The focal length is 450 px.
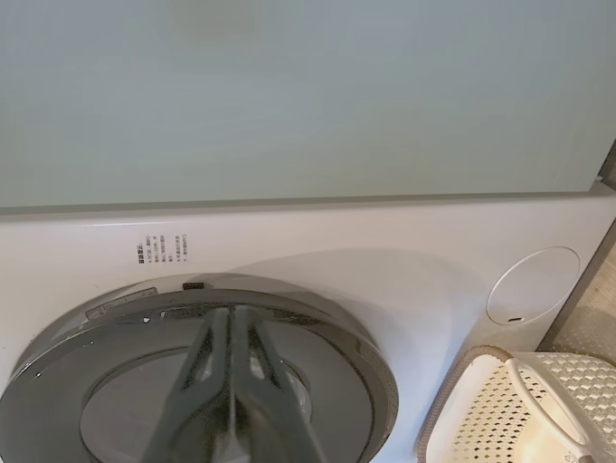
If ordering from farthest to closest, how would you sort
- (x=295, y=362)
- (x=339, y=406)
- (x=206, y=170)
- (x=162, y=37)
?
1. (x=339, y=406)
2. (x=295, y=362)
3. (x=206, y=170)
4. (x=162, y=37)

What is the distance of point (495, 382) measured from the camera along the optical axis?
0.58m

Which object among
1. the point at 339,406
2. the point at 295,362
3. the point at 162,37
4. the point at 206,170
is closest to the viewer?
the point at 162,37

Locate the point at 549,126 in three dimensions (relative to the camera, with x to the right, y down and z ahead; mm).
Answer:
(206, -89, 419)

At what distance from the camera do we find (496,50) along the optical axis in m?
0.37

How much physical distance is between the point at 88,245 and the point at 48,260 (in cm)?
3.8

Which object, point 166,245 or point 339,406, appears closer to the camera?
point 166,245

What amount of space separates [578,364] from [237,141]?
0.44 metres

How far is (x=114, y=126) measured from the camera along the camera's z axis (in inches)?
12.26

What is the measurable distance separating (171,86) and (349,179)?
0.17 meters

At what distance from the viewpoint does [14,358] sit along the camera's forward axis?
15.42 inches

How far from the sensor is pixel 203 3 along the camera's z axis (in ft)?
0.96

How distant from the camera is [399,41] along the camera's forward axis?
1.127 feet

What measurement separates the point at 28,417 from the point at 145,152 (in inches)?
11.94

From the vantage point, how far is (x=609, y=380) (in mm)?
495

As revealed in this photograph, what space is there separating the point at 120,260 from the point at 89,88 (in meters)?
0.15

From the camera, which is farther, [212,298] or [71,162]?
[212,298]

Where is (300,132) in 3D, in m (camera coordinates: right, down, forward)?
(-0.007, -0.077, 0.356)

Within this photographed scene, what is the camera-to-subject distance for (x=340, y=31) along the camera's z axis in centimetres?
32.8

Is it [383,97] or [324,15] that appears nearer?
[324,15]

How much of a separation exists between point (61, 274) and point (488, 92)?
1.282ft

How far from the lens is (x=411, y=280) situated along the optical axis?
473mm

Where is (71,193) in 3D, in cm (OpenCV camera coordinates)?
(-18.6, -3.1, 32.5)
